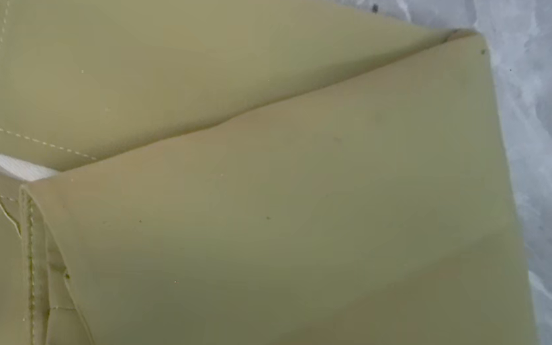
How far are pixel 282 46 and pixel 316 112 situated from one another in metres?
0.039

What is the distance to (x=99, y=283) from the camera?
5.70 inches

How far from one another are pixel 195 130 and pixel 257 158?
0.098ft

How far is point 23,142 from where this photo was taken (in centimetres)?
16.3

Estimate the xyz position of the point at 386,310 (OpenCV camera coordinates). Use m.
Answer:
(0.039, 0.049, 0.183)

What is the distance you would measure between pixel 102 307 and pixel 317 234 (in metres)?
0.084

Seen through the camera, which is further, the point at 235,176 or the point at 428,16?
the point at 428,16

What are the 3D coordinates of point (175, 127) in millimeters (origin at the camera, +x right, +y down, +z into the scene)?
(-43, -18, 189)

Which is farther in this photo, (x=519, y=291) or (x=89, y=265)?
(x=519, y=291)

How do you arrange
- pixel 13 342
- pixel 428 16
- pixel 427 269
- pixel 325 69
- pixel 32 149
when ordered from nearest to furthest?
pixel 13 342, pixel 32 149, pixel 427 269, pixel 325 69, pixel 428 16

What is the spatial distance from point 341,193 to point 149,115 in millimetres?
82

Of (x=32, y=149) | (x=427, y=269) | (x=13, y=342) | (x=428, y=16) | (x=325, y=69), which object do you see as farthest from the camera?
(x=428, y=16)

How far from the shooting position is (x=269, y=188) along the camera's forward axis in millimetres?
179

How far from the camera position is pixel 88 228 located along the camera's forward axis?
151 millimetres

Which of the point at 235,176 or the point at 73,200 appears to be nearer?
the point at 73,200

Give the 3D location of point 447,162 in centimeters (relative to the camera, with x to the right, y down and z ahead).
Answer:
(6.5, -0.2, 21.7)

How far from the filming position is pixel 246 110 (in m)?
0.203

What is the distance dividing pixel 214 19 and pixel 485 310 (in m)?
0.155

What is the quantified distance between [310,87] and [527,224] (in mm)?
111

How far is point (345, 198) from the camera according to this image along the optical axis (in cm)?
18.9

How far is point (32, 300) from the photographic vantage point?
14.5 centimetres

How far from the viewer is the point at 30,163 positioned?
162 millimetres

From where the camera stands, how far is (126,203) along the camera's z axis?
0.524 feet
